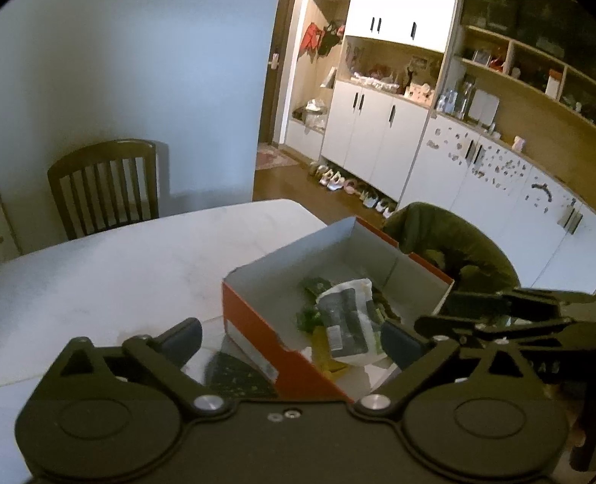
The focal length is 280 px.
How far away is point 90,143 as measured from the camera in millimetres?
860

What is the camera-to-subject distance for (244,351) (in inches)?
13.96

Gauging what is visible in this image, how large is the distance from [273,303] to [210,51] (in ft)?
3.550

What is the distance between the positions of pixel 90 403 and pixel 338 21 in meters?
3.328

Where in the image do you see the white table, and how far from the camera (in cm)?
(128, 270), 44.1 cm

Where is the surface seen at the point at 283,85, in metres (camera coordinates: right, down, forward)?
(-0.154, -1.742, 2.798)

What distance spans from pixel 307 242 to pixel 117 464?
0.400 metres

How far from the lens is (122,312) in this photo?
371 millimetres

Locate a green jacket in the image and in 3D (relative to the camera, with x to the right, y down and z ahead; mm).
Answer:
(447, 239), at (451, -10, 769)

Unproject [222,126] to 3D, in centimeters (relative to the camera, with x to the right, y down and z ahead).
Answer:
(-34.9, -54.7, 121.7)

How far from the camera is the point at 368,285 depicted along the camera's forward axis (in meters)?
0.365

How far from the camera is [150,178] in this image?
3.291 ft

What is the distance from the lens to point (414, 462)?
0.038m

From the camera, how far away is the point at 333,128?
2.494 meters

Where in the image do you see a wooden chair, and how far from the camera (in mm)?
[104, 186], 940 mm

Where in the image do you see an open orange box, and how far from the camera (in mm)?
(257, 319), 294 mm

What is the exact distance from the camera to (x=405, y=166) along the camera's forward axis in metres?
2.012

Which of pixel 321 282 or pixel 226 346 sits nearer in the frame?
pixel 226 346

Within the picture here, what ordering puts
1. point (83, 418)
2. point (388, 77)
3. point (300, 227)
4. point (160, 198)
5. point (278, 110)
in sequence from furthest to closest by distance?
point (278, 110) > point (388, 77) > point (160, 198) > point (300, 227) > point (83, 418)

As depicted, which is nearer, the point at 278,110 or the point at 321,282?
the point at 321,282

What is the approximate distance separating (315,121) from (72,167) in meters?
2.393
